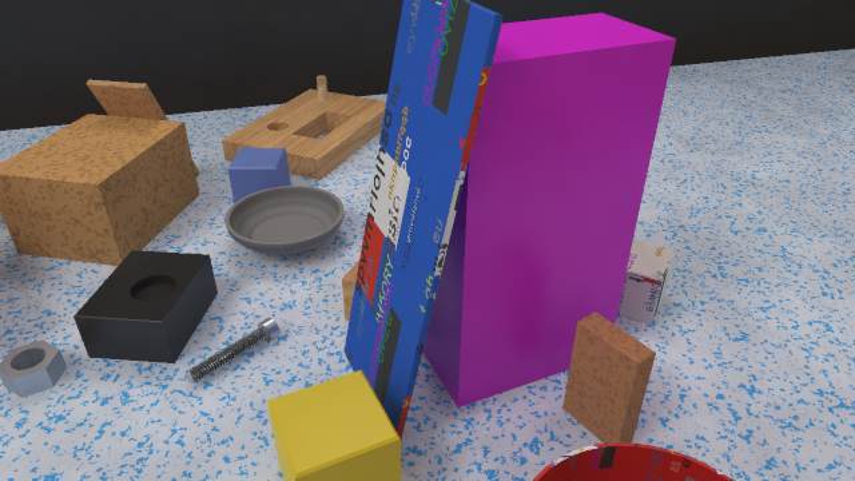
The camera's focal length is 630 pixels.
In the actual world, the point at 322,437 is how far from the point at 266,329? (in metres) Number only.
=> 0.119
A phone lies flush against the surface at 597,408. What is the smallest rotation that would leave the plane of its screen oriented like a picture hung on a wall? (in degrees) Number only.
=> 0
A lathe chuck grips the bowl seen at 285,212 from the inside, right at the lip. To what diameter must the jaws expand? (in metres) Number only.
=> 0.076
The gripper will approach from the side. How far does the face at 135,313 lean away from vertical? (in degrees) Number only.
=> 88
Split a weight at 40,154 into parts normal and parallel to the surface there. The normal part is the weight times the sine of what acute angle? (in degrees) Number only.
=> 90
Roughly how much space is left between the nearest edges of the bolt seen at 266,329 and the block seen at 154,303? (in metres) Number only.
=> 0.018
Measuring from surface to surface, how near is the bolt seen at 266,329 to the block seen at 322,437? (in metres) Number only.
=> 0.071
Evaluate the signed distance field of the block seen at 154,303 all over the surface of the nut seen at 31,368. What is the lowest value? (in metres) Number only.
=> 0.011
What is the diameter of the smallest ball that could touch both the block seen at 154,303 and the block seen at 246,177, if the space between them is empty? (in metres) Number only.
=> 0.104
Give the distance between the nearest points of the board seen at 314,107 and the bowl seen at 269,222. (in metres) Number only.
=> 0.052
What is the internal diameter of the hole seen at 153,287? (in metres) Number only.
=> 0.025
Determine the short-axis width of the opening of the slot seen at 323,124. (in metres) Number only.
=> 0.030
